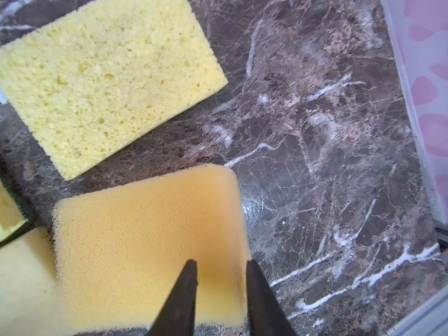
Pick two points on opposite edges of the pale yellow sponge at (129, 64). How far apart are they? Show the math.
Real size ~ 12.2 cm
Edges: (22, 120), (201, 28)
Size in pixels = sqrt((201 - 22)**2 + (120 - 28)**2) = 201 px
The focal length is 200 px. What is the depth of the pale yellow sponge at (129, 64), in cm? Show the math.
Depth = focal length * real size / size in pixels = 200 * 12.2 / 201 = 12.1 cm
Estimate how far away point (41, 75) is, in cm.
12.1
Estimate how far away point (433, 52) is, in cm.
22.2
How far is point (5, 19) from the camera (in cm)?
12.7
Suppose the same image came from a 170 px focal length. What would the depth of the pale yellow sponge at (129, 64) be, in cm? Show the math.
Depth = focal length * real size / size in pixels = 170 * 12.2 / 201 = 10.3 cm
